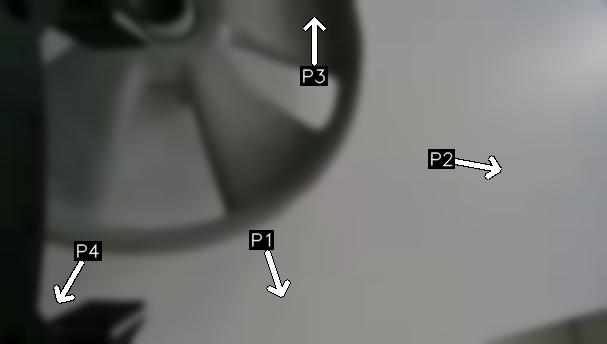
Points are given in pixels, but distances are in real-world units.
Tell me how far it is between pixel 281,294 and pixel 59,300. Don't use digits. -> Seventeen centimetres.
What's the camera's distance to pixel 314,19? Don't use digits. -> Twenty-five centimetres.
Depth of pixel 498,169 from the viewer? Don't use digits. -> Thirty-six centimetres.
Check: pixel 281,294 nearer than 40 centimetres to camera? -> Yes.
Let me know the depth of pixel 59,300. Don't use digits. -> Twenty-four centimetres.
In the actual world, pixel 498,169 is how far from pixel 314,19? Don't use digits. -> Twenty-seven centimetres.
